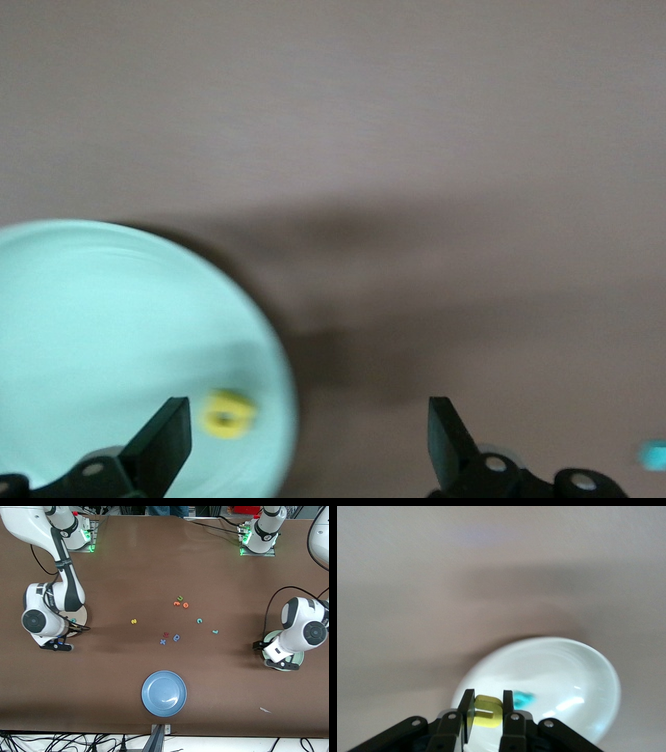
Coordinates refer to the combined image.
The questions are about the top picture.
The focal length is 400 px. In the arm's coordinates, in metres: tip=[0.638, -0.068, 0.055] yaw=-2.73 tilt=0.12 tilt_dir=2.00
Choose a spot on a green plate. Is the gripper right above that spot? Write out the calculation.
Green plate: pixel (93, 332)
Going straight down, the gripper lands at: (318, 341)
Error right in the picture ≈ -0.122 m
Error up in the picture ≈ 0.010 m
Picture right, in the arm's axes = (cos(yaw), sin(yaw)) = (cos(-2.73), sin(-2.73)) = (-0.916, -0.400)
Picture up, in the arm's axes = (-sin(yaw), cos(yaw)) = (0.400, -0.916)
Move = error right * picture right + error up * picture up = -0.122 * (-0.916, -0.400) + 0.010 * (0.400, -0.916) = (0.116, 0.040) m
New position = tip + move = (0.638, -0.068) + (0.116, 0.040) = (0.754, -0.028) m
Distance to move = sqrt(0.116^2 + 0.040^2) = 0.123 m
Lined up (within 0.02 m)? 0.123 >= 0.02, so no
